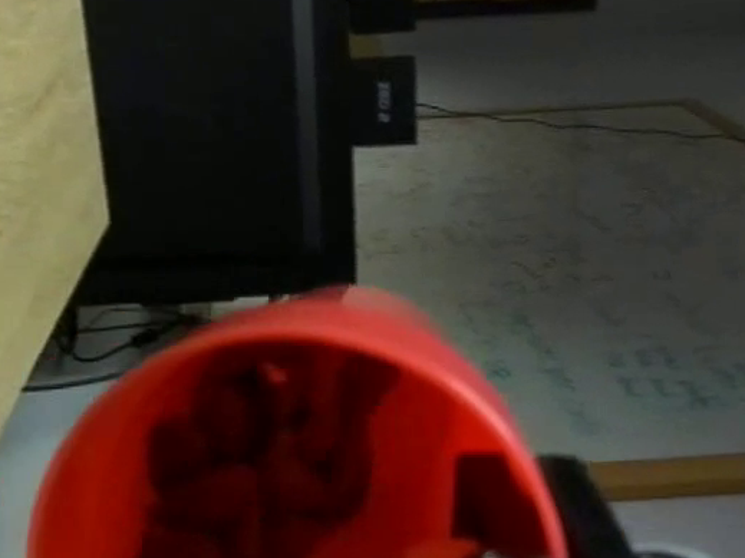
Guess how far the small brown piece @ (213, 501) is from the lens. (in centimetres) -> 19.4 cm
